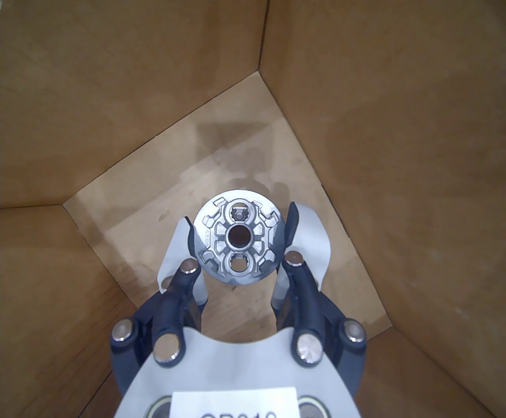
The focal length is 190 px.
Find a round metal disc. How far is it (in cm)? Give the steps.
Pixel: (258, 237)
Edge pixels: (239, 189), (239, 284)
Span in pixels = 284 - 189 = 95 px
Physical span ≈ 5.5 cm
Depth = focal length · physical span / span in pixels = 190 · 5.5 / 95 = 11.0 cm
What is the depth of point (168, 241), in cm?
17.9
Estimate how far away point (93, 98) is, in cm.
9.3
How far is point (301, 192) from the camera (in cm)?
18.0
